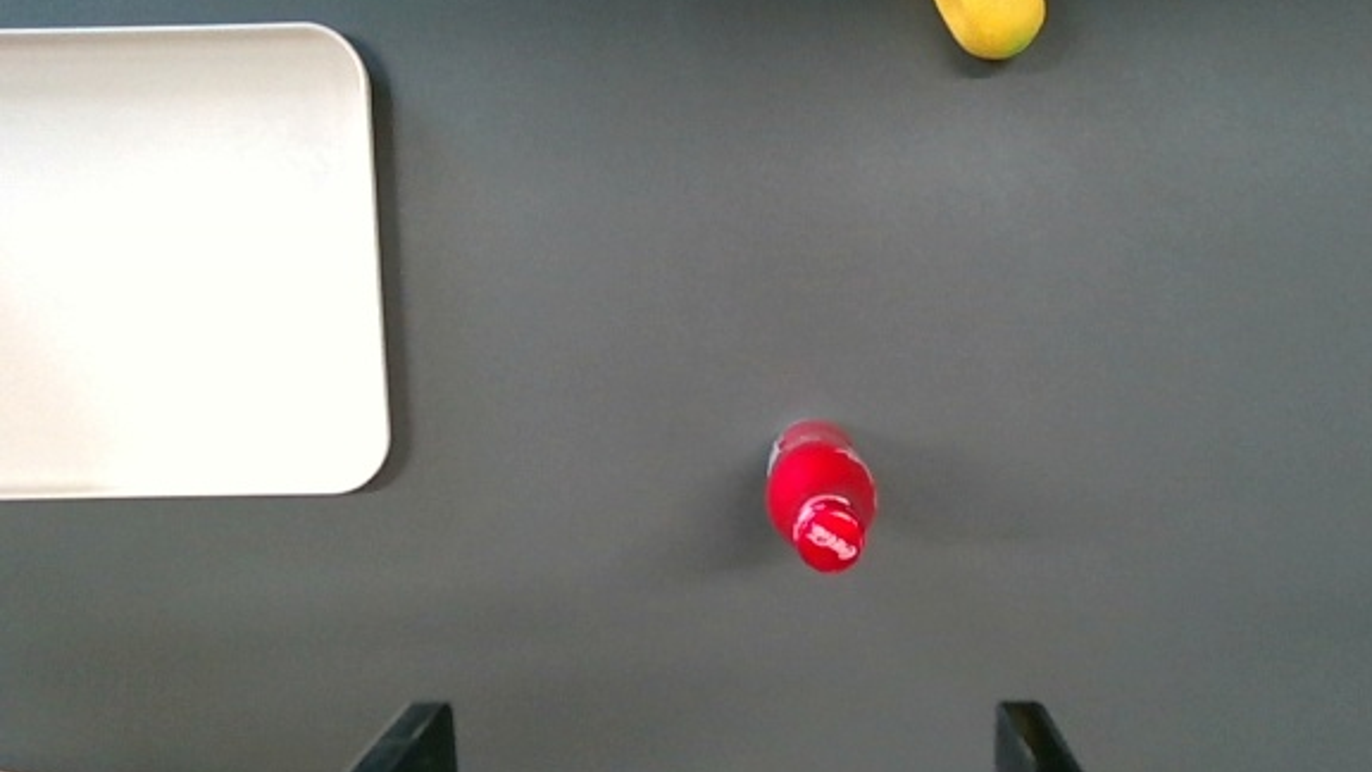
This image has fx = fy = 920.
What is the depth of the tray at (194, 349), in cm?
53.0
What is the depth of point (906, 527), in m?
0.545
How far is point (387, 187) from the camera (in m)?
0.526
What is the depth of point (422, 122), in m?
0.523
